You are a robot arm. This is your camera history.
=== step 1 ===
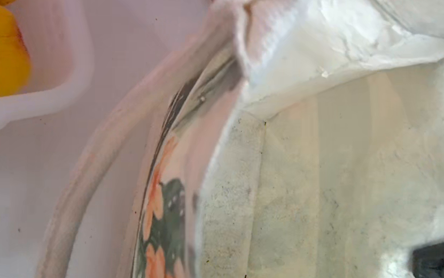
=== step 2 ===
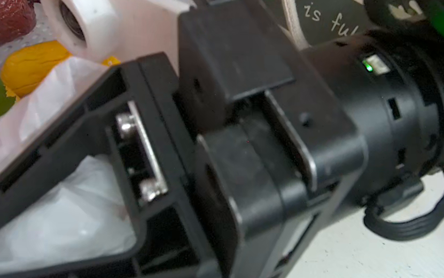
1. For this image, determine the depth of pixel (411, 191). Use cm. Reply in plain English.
The distance between the lens and pixel (411, 191) is 11.1 cm.
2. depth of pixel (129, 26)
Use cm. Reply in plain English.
Pixel (129, 26) is at a depth of 14.0 cm.
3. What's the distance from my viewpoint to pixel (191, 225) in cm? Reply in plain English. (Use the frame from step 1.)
From where the picture was taken, pixel (191, 225) is about 8.8 cm away.
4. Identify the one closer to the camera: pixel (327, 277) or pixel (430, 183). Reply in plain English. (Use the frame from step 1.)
In the depth comparison of pixel (327, 277) and pixel (430, 183), the closer one is pixel (430, 183).
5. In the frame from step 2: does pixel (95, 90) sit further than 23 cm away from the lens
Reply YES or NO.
NO
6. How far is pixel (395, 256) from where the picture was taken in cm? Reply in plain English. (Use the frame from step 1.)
From the lens, pixel (395, 256) is about 19.4 cm away.
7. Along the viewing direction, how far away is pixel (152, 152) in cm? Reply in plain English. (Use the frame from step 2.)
Along the camera's viewing axis, pixel (152, 152) is 9.2 cm out.
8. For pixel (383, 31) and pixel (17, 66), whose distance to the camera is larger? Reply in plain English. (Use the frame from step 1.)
Comparing pixel (17, 66) and pixel (383, 31), the more distant object is pixel (17, 66).
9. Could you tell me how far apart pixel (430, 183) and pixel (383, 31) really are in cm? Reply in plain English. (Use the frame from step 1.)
The segment joining pixel (430, 183) and pixel (383, 31) has a length of 8.1 cm.
